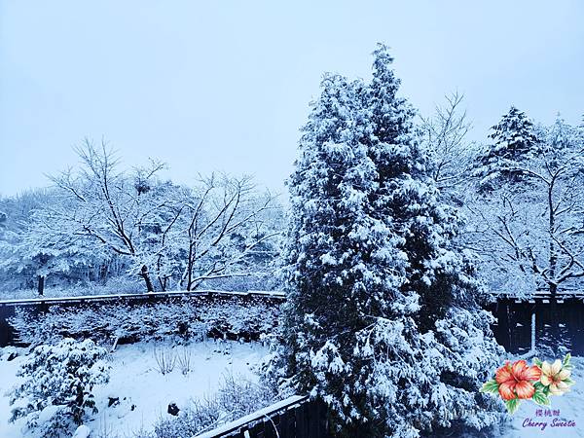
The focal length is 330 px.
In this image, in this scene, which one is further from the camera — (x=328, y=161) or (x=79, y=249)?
(x=79, y=249)

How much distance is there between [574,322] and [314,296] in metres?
5.80

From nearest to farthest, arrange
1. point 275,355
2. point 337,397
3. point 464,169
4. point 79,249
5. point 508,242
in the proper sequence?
1. point 337,397
2. point 275,355
3. point 508,242
4. point 464,169
5. point 79,249

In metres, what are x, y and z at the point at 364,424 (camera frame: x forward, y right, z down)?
(3.63, 0.79, 2.25)

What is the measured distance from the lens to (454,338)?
388 centimetres

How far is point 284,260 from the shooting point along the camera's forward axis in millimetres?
4484

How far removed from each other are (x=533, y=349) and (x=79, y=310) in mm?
9999

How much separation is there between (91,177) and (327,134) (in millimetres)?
9828

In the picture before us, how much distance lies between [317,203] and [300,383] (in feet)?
6.93

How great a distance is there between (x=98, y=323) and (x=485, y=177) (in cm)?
1064

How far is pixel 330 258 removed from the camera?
3.82 meters

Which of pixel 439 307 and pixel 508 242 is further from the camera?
pixel 508 242

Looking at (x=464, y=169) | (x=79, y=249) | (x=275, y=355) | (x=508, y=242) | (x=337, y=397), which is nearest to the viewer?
(x=337, y=397)

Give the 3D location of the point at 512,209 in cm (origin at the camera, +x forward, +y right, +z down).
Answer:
(736, 489, -21)

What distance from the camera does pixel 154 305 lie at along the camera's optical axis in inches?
337

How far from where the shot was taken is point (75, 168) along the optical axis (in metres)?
10.8

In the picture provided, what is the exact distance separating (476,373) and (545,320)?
12.8 feet

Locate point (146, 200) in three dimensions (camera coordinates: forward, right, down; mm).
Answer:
(11750, -5158, -638)

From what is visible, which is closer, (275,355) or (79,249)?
(275,355)

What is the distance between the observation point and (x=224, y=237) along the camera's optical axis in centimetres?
1254

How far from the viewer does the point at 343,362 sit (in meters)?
3.59

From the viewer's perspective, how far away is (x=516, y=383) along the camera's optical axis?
5.85ft

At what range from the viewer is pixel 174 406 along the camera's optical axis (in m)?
5.96
